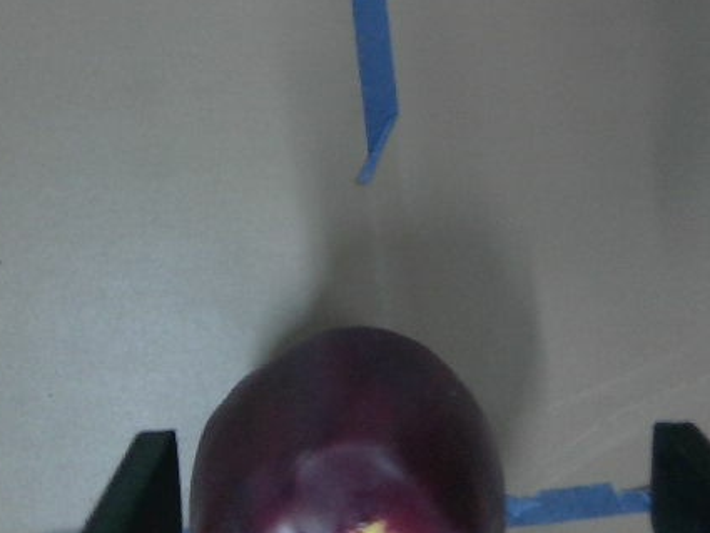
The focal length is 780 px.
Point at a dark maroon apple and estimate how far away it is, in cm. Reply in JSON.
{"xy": [351, 455], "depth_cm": 16.0}
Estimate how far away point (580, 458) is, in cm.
22.3
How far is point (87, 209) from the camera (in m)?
0.224
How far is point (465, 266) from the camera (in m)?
0.222
